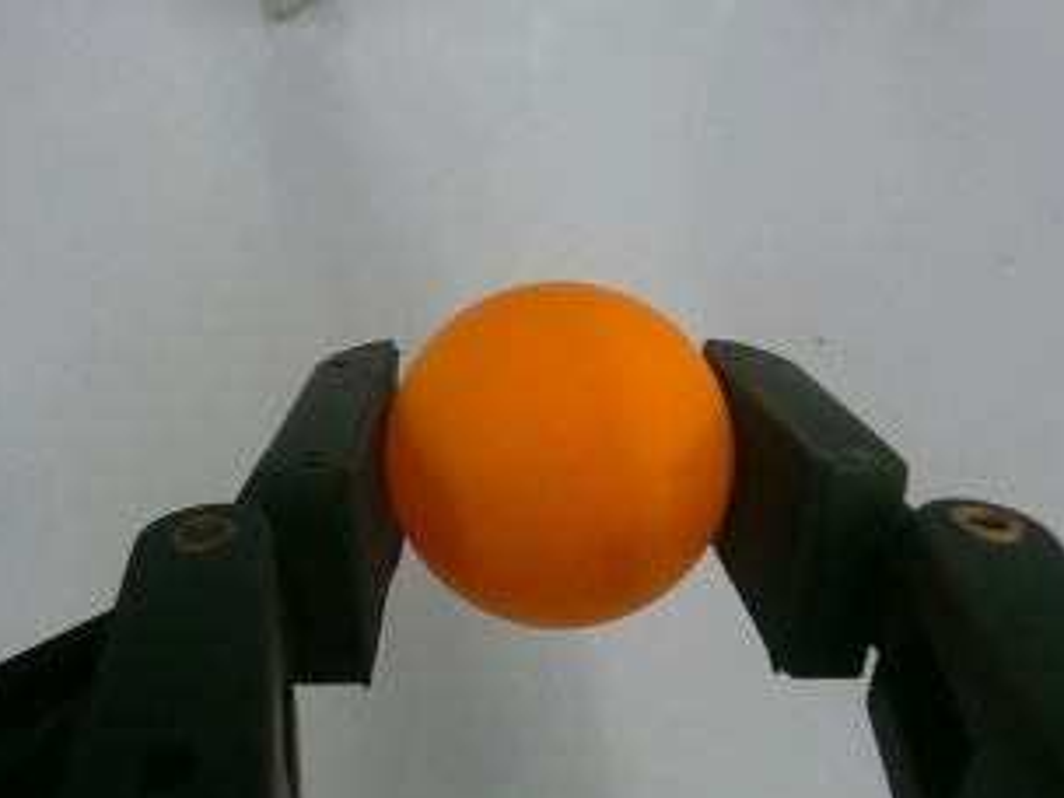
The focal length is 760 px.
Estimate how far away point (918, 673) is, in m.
0.07
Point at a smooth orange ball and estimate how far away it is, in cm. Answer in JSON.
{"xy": [561, 439], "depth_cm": 8.6}
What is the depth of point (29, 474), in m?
0.24
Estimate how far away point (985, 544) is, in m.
0.07
